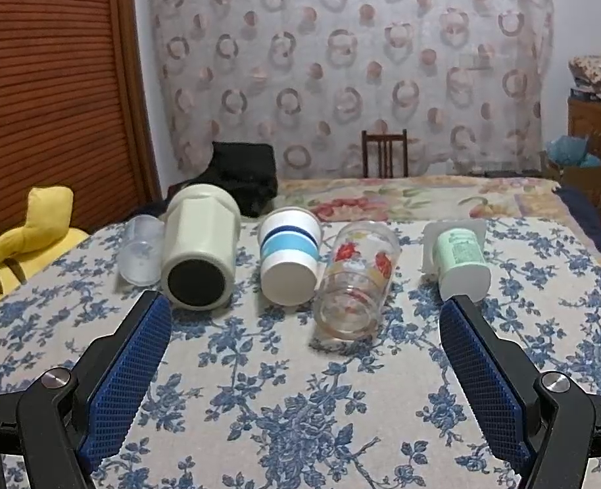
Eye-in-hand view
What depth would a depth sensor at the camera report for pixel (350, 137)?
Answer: 2.15 m
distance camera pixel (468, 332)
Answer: 0.10 m
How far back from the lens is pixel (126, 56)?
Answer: 1.28 m
